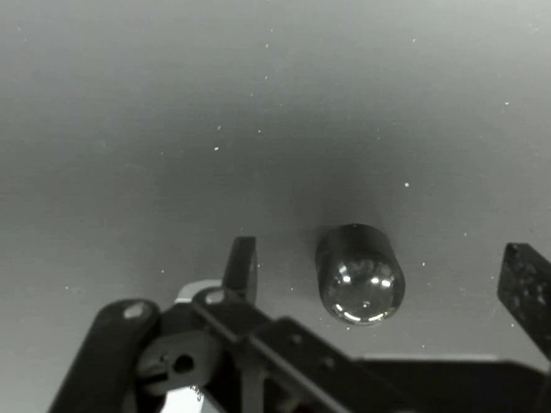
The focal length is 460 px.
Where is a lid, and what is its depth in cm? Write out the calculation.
Location: (360, 276)
Endpoints: (353, 224), (366, 324)
Apparent size = √((366 − 353)² + (324 − 224)²) = 101 px
Real size ≈ 6.3 cm
Distance = focal length × real size / apparent size = 460 × 6.3 / 101 = 28.7 cm
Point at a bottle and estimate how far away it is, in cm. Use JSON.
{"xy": [182, 407], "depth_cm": 27.7}
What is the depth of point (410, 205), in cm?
29.5
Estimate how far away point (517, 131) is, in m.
0.278
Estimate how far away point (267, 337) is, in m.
0.092
